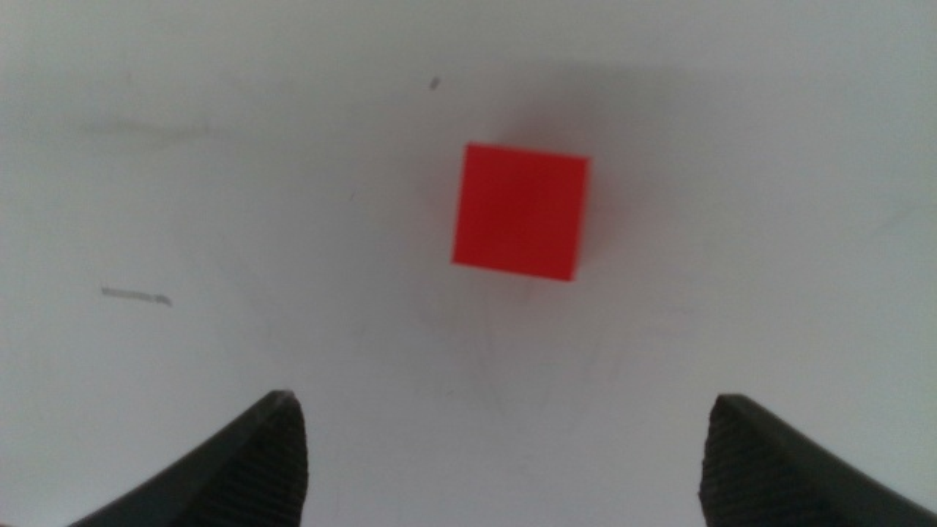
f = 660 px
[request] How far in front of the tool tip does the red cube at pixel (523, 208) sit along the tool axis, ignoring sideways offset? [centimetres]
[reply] 14.1 centimetres
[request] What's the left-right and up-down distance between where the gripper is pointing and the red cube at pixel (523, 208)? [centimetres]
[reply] right 1.5 centimetres and up 0.6 centimetres
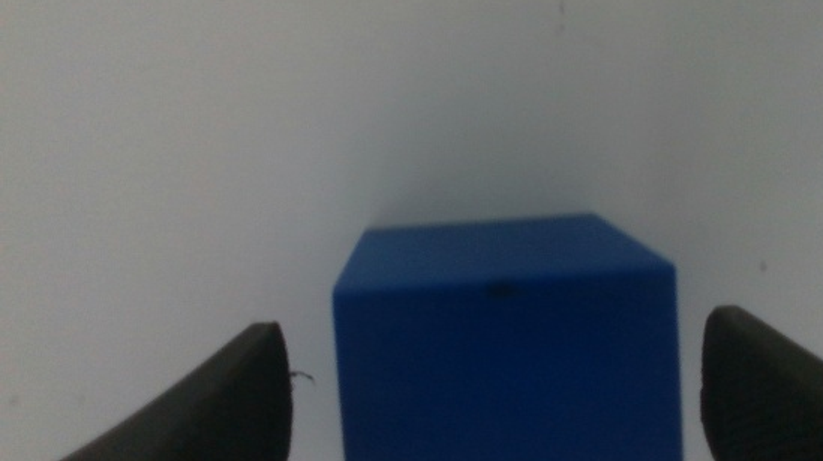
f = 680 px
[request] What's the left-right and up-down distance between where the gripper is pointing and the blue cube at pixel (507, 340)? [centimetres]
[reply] left 0.1 centimetres and up 1.2 centimetres
